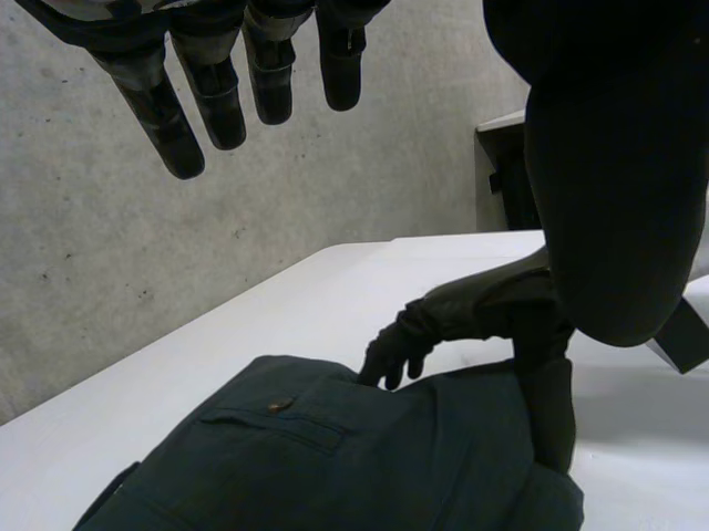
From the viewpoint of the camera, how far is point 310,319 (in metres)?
0.595

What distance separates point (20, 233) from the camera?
1.794 feet

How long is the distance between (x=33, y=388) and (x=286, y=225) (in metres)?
0.508

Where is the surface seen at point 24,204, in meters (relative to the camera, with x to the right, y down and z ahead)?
(-0.423, -0.084, 0.551)

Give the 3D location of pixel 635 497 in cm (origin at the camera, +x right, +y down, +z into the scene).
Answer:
(15.5, 12.7, 23.9)

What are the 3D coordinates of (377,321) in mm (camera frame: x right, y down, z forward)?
(27, 64, 538)

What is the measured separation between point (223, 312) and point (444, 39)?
4.173ft

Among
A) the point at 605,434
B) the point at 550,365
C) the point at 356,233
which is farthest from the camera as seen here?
the point at 356,233

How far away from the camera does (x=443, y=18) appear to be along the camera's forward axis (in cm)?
148.9

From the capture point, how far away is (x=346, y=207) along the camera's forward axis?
1.065 m

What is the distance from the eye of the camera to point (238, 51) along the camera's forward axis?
80.9 cm

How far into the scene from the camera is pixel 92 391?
556mm

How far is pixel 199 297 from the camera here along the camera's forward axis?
0.750 meters

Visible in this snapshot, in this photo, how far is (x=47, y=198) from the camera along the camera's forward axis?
57.0 cm

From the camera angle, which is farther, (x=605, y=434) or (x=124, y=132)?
(x=124, y=132)

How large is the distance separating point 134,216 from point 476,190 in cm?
134.3

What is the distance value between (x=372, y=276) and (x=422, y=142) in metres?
0.798

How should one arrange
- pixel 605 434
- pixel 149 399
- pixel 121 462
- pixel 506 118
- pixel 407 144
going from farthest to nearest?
pixel 506 118 → pixel 407 144 → pixel 149 399 → pixel 121 462 → pixel 605 434

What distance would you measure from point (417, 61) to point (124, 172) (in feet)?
3.308

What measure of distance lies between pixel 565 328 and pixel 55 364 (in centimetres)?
62.7

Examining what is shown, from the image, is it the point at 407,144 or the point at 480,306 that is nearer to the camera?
the point at 480,306

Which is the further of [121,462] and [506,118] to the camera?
[506,118]

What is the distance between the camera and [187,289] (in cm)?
73.1
